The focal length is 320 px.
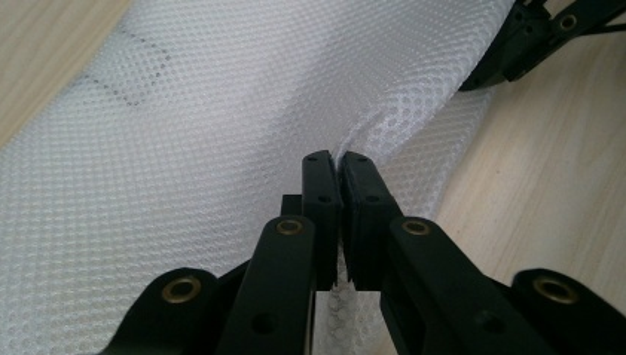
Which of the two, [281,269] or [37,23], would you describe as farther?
[37,23]

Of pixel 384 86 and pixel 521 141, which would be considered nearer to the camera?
pixel 384 86

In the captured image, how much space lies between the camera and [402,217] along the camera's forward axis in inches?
3.05

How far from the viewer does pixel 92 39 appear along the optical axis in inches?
7.20

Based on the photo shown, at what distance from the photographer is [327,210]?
0.082 meters

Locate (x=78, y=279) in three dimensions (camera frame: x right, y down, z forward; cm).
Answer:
(-9.1, 4.0, 12.3)

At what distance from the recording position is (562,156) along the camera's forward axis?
150mm

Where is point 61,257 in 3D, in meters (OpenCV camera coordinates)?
(-0.102, 0.033, 0.129)

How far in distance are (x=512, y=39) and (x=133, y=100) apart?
0.559 ft

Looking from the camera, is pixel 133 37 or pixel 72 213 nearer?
pixel 72 213

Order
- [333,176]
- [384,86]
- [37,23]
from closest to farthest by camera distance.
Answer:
[333,176], [384,86], [37,23]

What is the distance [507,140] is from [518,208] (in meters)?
0.033

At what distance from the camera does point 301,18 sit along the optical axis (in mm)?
168

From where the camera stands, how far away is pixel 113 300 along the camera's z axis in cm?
11.8

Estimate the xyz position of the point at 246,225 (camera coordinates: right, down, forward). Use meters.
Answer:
(-0.028, 0.020, 0.132)

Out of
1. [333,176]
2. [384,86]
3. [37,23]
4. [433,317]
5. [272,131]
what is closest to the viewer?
[433,317]

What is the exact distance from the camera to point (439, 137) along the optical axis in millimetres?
137

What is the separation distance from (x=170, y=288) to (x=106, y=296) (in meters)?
0.081

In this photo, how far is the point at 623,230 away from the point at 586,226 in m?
0.015

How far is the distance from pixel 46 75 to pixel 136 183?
9.3cm

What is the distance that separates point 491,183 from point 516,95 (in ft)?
0.161

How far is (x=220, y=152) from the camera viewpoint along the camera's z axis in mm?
152

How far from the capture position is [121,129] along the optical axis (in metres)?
0.162
